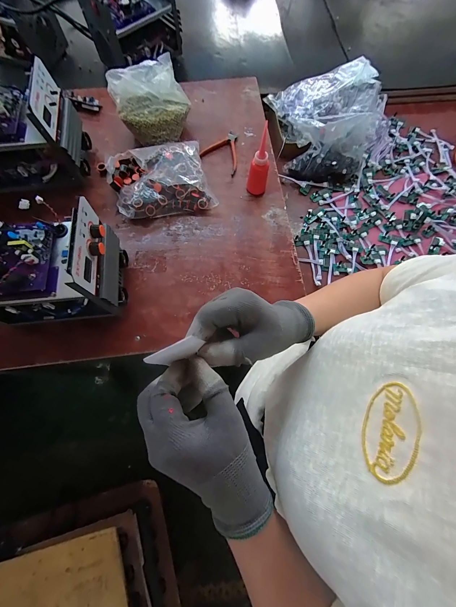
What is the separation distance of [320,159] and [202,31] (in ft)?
2.198

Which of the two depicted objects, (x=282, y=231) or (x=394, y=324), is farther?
(x=282, y=231)

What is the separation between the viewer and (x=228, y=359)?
8.91 inches

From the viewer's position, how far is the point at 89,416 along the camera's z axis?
3.788 feet

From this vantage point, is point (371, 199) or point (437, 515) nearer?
point (437, 515)

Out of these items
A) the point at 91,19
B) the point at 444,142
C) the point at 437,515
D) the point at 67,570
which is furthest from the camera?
the point at 444,142

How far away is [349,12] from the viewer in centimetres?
97.1

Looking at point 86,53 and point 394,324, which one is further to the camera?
point 86,53

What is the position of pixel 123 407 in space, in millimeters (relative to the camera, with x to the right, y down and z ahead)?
(-478, 475, 1154)

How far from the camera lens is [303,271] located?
67.4cm

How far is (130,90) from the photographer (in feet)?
1.928

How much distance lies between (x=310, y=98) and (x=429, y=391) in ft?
2.885

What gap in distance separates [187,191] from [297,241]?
12.54 inches

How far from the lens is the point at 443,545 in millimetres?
130

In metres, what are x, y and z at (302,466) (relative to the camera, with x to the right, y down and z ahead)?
(0.059, 0.129, 0.200)

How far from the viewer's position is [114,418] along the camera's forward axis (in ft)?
3.764

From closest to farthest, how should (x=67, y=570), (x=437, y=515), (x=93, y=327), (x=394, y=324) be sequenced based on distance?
(x=437, y=515) → (x=394, y=324) → (x=93, y=327) → (x=67, y=570)

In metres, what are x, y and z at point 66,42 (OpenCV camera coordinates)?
(-0.538, -0.872, 0.845)

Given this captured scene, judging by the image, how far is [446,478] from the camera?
0.143 m

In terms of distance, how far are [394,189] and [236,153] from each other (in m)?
0.484

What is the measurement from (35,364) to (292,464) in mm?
538

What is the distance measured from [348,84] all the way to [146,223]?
2.360 feet

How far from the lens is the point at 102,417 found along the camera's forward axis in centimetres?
115.5
